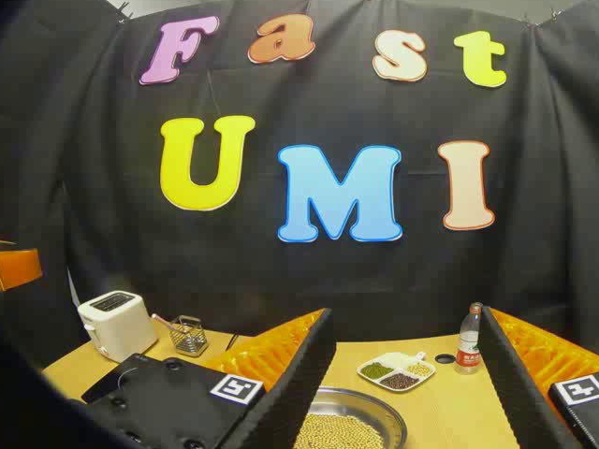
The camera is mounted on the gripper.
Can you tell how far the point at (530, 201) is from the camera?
approximately 72.9 centimetres

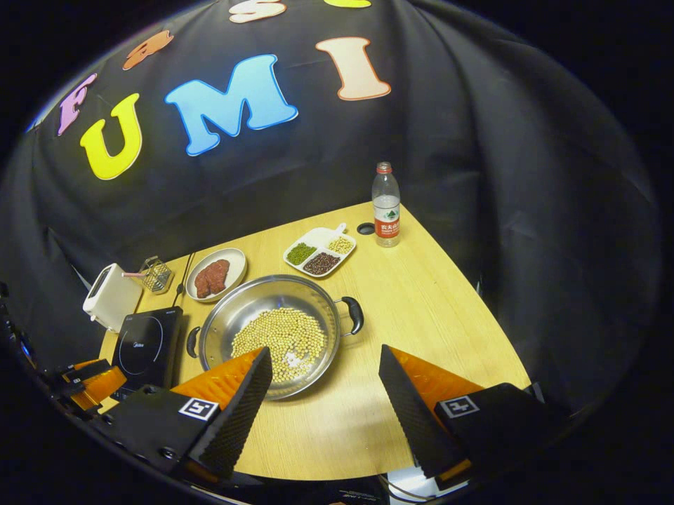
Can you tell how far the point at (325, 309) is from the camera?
approximately 38.3 centimetres

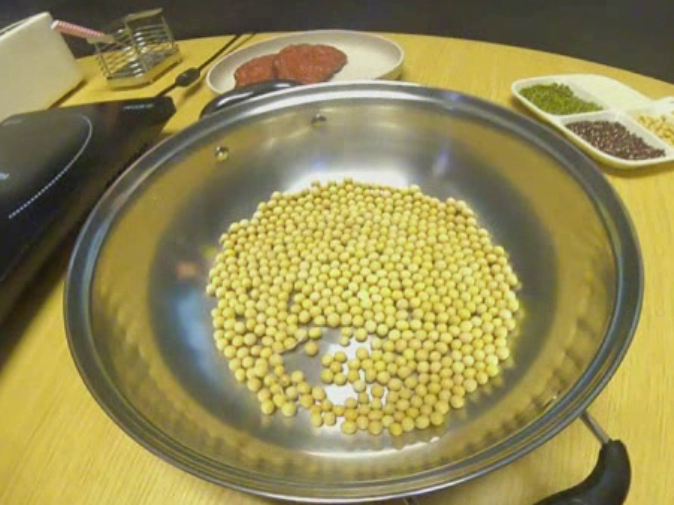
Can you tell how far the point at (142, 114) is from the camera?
approximately 36.8 centimetres

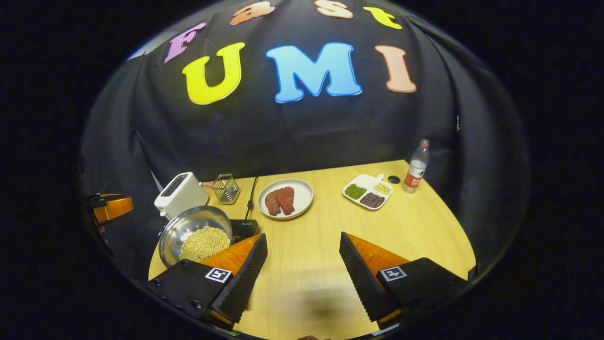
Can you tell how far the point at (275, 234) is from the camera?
approximately 41.8 centimetres

